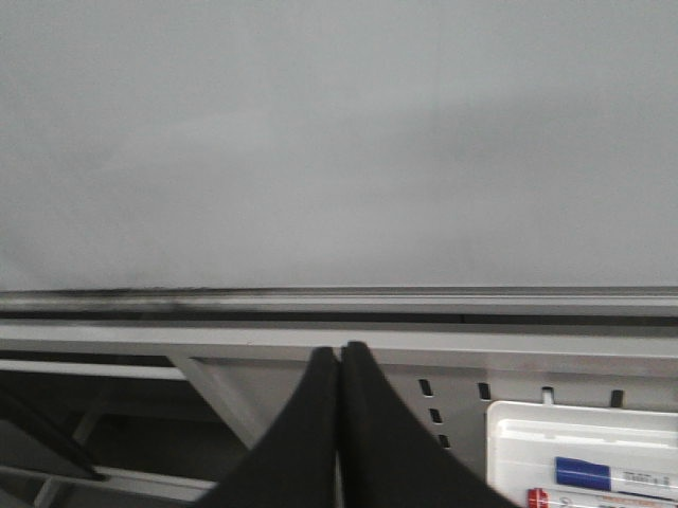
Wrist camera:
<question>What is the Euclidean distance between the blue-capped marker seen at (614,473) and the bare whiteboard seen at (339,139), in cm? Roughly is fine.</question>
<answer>About 27 cm.</answer>
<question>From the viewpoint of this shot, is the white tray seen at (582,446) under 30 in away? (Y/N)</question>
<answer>Y.</answer>
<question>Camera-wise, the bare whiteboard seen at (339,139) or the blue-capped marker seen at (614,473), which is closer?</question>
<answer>The bare whiteboard.</answer>
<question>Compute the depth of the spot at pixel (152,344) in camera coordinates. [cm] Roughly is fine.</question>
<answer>About 38 cm.</answer>
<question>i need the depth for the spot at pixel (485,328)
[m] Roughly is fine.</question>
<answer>About 0.31 m.</answer>
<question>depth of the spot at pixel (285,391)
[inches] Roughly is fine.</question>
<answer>About 16 in.</answer>
